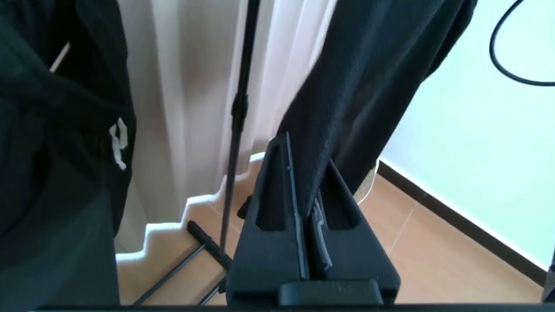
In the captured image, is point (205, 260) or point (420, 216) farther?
point (420, 216)

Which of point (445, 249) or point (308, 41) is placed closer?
point (308, 41)

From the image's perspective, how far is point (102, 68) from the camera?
313mm

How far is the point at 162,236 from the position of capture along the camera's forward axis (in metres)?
1.199

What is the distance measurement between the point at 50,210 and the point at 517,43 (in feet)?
4.337

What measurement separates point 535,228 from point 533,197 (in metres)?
0.164

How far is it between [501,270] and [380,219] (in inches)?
23.64

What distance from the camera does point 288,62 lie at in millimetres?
1141

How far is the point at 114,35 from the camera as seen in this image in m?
0.379

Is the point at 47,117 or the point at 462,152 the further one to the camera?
the point at 462,152

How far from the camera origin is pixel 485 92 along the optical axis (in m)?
1.114

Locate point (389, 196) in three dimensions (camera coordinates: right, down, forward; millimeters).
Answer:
(604, 221, 1566)

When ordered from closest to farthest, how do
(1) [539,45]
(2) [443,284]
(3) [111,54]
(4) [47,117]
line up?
(4) [47,117] → (3) [111,54] → (1) [539,45] → (2) [443,284]

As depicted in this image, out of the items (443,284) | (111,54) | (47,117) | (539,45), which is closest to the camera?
(47,117)

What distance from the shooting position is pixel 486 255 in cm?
141.2

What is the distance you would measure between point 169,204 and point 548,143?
142.9cm

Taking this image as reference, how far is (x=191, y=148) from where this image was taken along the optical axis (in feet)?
3.344

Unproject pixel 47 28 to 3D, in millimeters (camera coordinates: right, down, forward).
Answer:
(-251, -139, 308)

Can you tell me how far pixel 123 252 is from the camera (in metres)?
1.092

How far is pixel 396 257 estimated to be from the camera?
4.380 ft

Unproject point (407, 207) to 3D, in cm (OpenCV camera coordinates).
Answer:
(69.2, 27.4, 153.5)

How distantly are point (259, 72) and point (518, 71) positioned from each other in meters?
0.930

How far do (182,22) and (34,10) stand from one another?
1.251 ft
